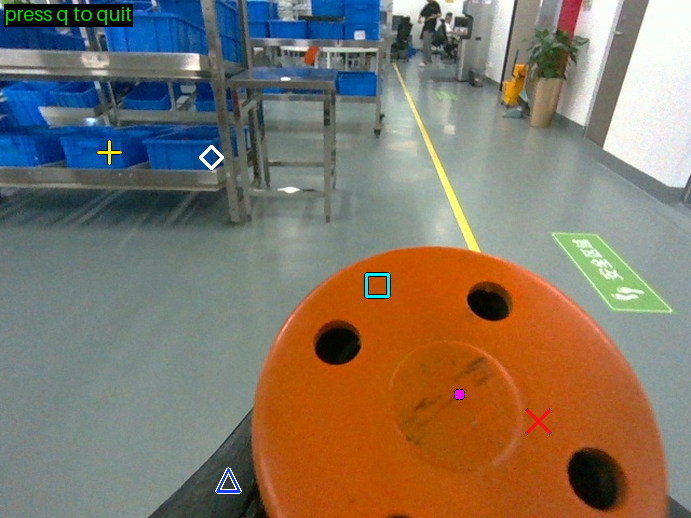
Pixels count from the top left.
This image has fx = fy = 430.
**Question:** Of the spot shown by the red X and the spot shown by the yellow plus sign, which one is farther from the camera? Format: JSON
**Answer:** {"answer": "spot shown by the yellow plus sign"}

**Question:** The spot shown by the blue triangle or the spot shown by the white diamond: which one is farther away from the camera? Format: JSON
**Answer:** {"answer": "spot shown by the white diamond"}

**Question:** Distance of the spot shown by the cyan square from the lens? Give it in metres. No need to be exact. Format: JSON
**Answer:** {"answer_m": 0.08}

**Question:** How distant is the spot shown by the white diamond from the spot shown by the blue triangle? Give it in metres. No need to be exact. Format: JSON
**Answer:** {"answer_m": 2.36}

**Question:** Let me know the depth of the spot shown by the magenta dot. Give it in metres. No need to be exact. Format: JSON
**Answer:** {"answer_m": 0.07}

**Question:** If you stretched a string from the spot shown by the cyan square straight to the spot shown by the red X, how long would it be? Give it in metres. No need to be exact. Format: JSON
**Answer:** {"answer_m": 0.04}

